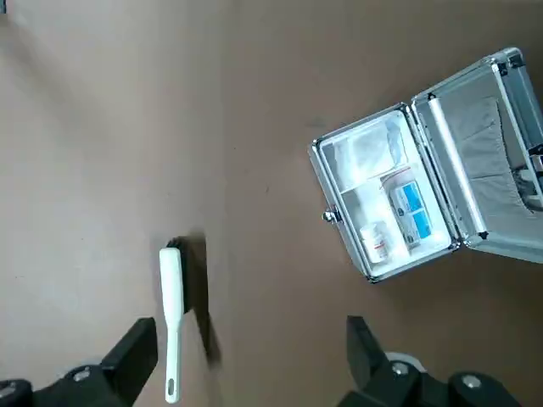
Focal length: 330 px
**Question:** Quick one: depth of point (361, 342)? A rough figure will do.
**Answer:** Around 11 cm.

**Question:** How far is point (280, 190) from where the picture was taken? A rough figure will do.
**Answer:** Around 63 cm.

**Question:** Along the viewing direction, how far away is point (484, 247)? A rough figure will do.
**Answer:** Around 49 cm.

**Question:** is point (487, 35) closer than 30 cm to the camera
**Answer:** No.

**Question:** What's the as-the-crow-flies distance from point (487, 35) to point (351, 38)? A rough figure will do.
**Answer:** Around 25 cm.

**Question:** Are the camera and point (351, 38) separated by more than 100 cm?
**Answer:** No.

